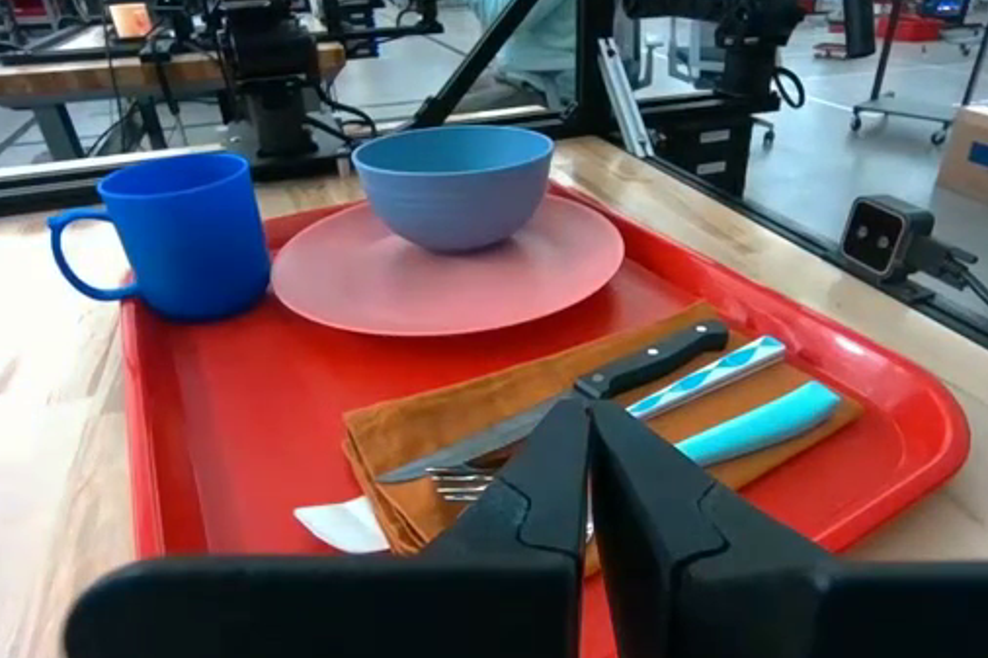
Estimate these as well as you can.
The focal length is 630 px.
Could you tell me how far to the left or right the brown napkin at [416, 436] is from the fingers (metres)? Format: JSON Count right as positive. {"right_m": -0.07}
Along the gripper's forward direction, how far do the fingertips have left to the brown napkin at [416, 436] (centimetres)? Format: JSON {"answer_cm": 16}
